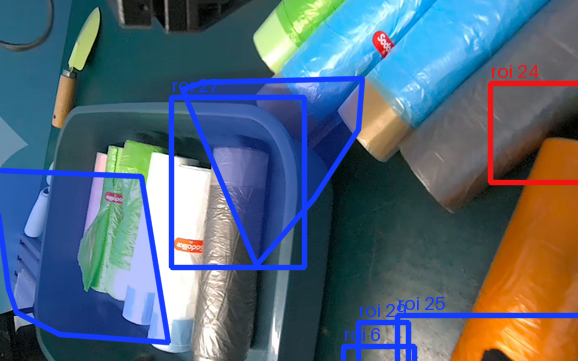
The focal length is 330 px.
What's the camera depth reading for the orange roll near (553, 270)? The camera is 12.9 cm from the orange roll near (553, 270).
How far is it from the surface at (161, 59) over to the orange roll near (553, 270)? Close to 42.4 cm.
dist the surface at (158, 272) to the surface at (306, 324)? That's roughly 15.0 cm.
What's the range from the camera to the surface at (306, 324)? Close to 20.8 cm.
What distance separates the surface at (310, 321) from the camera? 21.3 cm or so.
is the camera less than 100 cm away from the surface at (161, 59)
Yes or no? yes
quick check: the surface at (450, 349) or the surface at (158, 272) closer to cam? The surface at (450, 349).
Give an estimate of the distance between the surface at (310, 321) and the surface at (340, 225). About 6.6 cm.
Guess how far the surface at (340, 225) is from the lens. Around 23.8 cm.
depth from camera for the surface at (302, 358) Approximately 20.8 cm.
